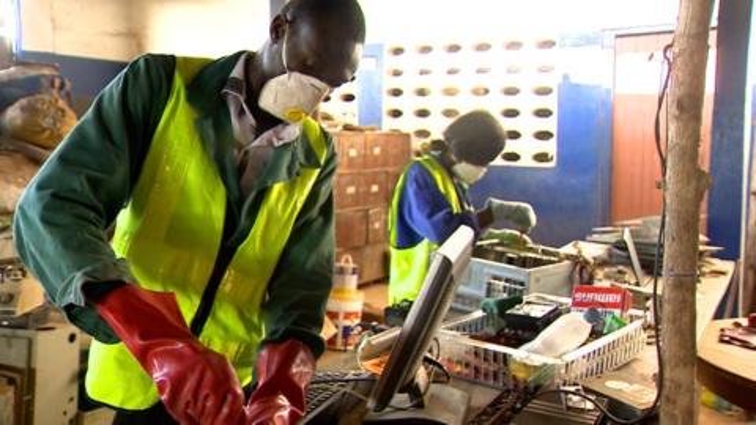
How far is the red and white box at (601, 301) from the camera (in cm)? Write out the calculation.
Endpoints: (572, 295), (631, 302)
Physical size ≈ 15.4 cm
Size in the image = √((631 − 572)² + (302 − 295)²) = 59 px
Focal length ≈ 730 px
Distance from the camera = focal length × physical size ÷ size in the image = 730 × 15.4 ÷ 59 = 190.5 cm
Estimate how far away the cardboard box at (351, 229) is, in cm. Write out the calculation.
Endpoints: (351, 210), (351, 247)
Physical size ≈ 29.1 cm
Size in the image = 247 − 210 = 37 px
Distance from the camera = focal length × physical size ÷ size in the image = 730 × 29.1 ÷ 37 = 574.1 cm
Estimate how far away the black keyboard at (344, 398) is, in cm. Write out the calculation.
Endpoints: (306, 393), (370, 393)
Physical size ≈ 12.0 cm
Size in the image = 370 − 306 = 64 px
Distance from the camera = focal length × physical size ÷ size in the image = 730 × 12.0 ÷ 64 = 136.9 cm
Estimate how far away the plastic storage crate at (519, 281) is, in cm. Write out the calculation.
Endpoints: (459, 283), (571, 287)
Physical size ≈ 36.9 cm
Size in the image = √((571 − 459)² + (287 − 283)²) = 112 px
Distance from the camera = focal length × physical size ÷ size in the image = 730 × 36.9 ÷ 112 = 240.5 cm
